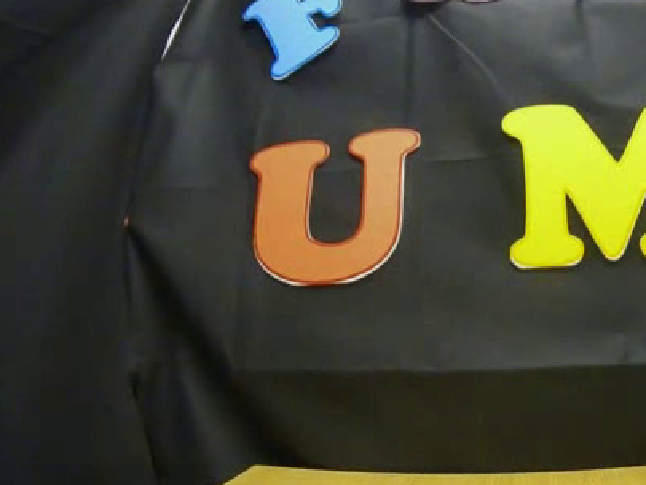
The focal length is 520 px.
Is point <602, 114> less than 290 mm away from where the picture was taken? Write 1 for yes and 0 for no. 0
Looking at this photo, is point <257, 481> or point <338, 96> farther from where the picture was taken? point <338, 96>
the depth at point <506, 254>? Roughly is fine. about 694 mm
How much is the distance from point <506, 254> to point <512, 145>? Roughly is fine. about 197 mm
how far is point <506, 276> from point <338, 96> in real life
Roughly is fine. about 457 mm
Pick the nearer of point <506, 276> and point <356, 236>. point <506, 276>
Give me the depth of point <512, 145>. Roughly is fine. about 734 mm
